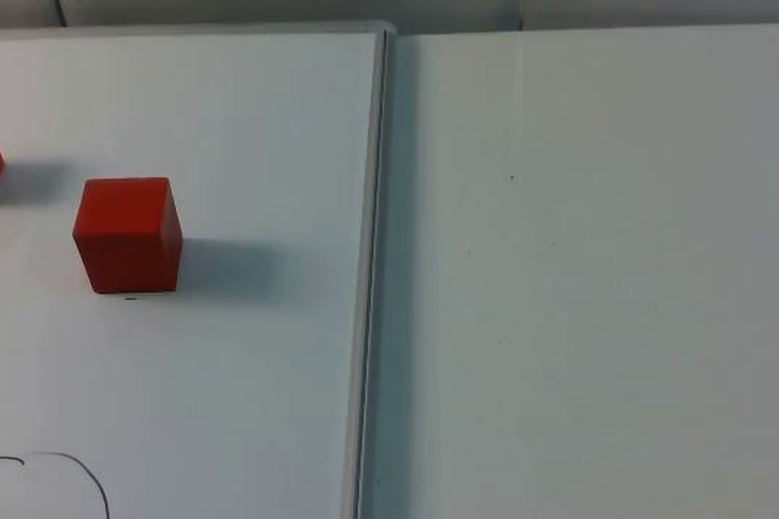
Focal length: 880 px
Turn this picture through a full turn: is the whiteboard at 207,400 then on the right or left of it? left
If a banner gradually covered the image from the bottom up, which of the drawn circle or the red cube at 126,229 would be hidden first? the drawn circle
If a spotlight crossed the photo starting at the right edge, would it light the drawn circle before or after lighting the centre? after
